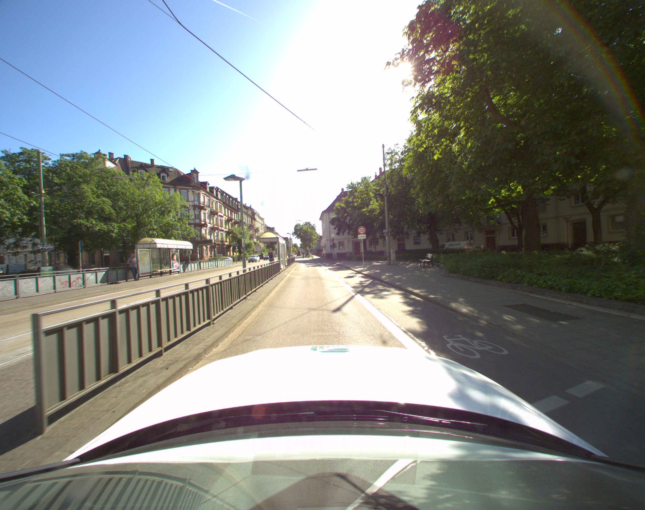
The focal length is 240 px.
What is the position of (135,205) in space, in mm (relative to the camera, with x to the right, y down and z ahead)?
(-20919, -5235, 26375)

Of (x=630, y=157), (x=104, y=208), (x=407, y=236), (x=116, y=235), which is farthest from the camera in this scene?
(x=407, y=236)

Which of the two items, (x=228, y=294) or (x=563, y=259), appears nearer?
(x=228, y=294)

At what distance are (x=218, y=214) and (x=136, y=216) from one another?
3194 centimetres

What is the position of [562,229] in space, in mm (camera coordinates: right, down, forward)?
(26588, -2670, 27276)

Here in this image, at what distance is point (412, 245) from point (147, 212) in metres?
40.9

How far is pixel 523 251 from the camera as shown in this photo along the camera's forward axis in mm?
12937

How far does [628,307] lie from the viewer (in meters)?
4.63

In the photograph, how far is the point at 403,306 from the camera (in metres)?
6.41

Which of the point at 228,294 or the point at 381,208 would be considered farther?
the point at 381,208

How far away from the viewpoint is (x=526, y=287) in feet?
22.2

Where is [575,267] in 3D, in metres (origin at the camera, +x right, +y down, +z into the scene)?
(7.63, 0.42, 7.39)

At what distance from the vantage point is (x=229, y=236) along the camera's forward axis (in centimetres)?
6482

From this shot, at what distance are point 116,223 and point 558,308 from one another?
32661 millimetres

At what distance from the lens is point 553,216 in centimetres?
2809

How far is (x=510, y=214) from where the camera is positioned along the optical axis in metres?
28.1

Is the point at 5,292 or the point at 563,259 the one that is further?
the point at 5,292

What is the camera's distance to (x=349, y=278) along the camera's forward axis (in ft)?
43.8

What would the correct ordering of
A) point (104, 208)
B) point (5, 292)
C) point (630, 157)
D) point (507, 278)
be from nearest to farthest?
point (630, 157)
point (507, 278)
point (5, 292)
point (104, 208)

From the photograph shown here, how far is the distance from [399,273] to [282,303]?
799 cm

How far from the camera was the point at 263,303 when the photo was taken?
727cm

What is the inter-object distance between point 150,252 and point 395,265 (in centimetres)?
1855

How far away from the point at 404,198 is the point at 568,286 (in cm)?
1688
